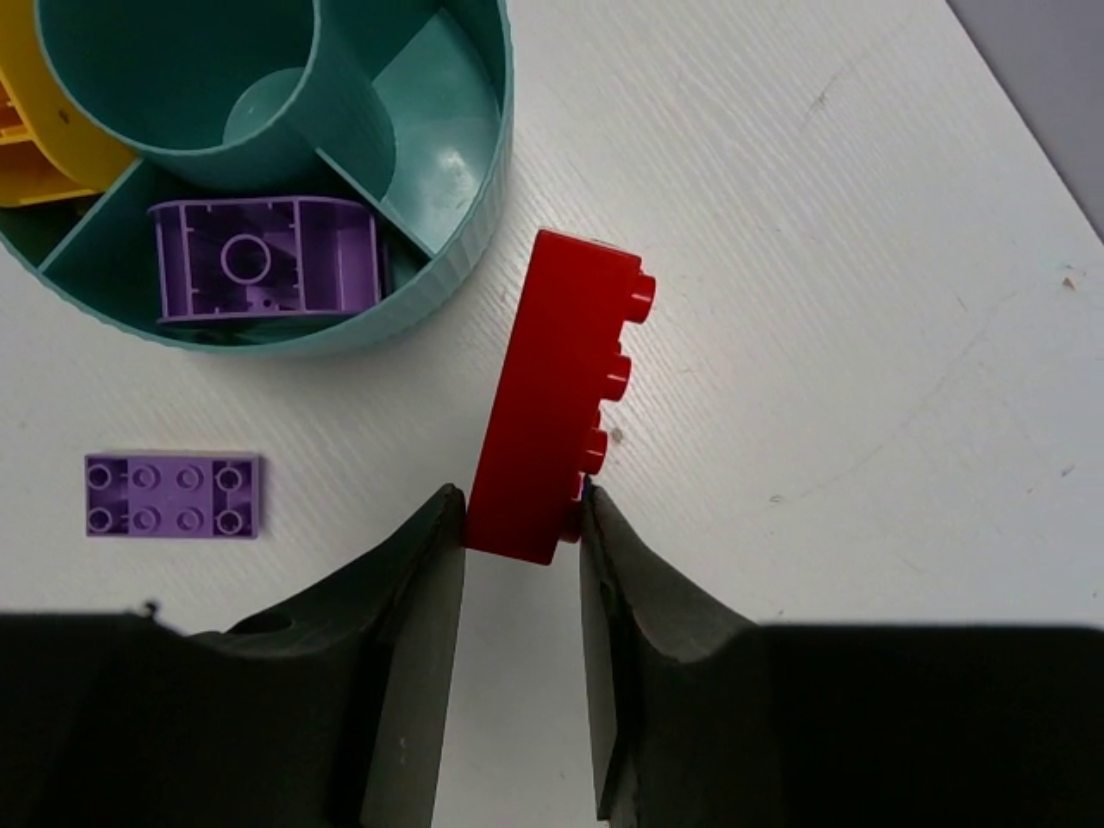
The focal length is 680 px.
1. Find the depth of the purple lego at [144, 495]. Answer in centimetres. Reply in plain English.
The purple lego at [144, 495] is at a depth of 25.4cm.
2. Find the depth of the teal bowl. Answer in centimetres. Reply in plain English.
The teal bowl is at a depth of 20.9cm.
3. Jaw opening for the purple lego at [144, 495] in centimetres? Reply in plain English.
The true width of the purple lego at [144, 495] is 3.1cm.
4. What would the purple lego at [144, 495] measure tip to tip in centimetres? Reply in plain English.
The maximum extent of the purple lego at [144, 495] is roughly 6.4cm.
